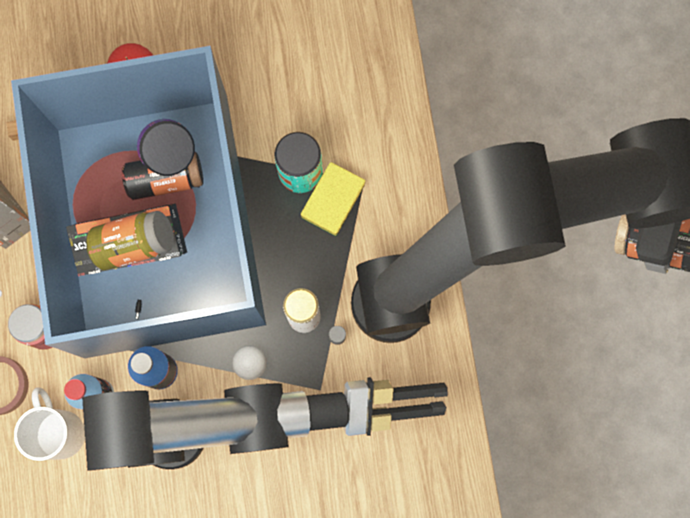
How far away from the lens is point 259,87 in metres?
1.744

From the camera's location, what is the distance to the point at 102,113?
168.6cm

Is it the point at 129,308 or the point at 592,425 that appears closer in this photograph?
the point at 129,308

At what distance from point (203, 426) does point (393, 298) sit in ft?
1.081

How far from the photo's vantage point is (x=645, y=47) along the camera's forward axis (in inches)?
100.34

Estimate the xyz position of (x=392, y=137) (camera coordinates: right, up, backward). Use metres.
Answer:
(0.080, 0.206, -1.727)

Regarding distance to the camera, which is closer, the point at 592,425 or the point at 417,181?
the point at 417,181

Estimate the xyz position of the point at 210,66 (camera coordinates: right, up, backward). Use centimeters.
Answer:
(-20.0, 28.6, -151.7)

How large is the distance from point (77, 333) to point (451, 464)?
621 millimetres

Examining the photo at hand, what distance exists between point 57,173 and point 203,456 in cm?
51.6

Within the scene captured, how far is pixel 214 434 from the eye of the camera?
133.3cm

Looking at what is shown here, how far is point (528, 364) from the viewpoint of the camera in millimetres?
2402

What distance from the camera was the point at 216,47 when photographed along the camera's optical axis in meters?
1.757

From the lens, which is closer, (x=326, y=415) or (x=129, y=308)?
(x=326, y=415)

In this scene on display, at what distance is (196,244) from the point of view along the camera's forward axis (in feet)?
5.539

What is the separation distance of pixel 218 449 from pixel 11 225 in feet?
1.598

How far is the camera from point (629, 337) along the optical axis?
2.413 meters
